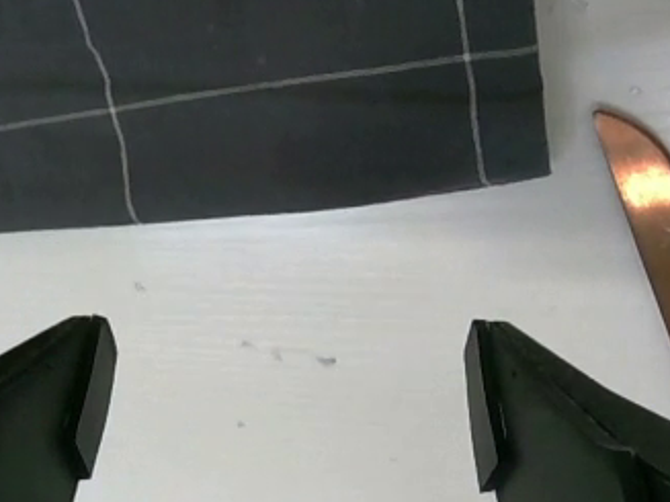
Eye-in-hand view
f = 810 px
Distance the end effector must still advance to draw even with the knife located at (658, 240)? Approximately 50 millimetres.
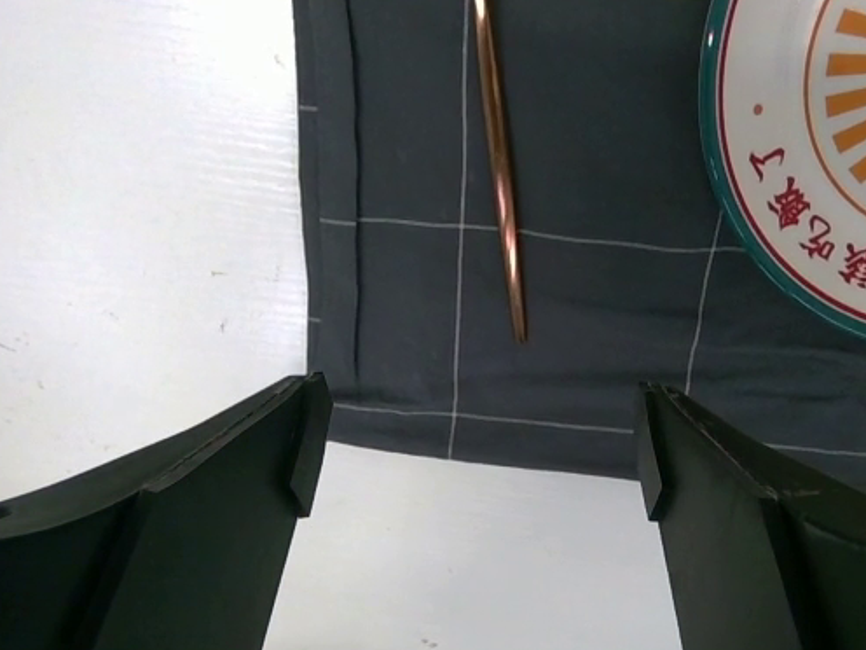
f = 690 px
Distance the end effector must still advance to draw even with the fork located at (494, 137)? Approximately 130 millimetres.
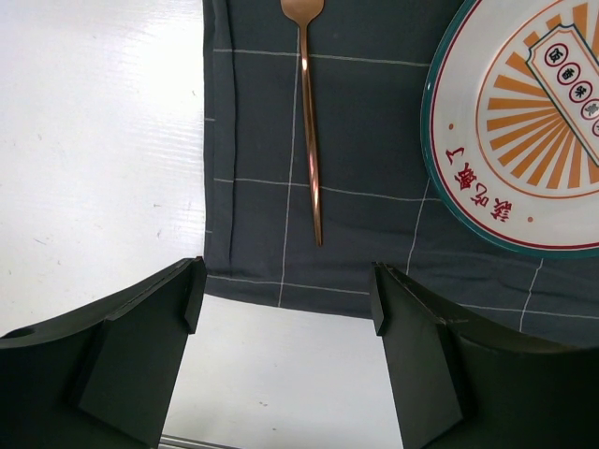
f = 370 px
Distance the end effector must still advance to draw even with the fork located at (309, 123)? Approximately 131 millimetres.
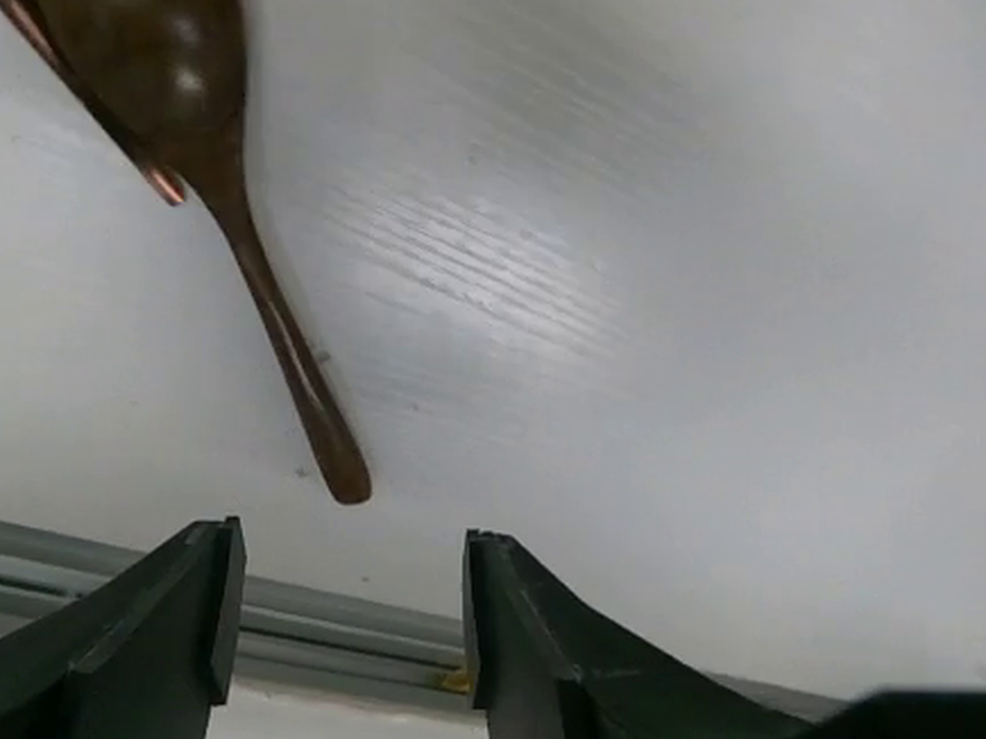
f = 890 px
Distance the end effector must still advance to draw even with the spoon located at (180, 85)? Approximately 66 millimetres.
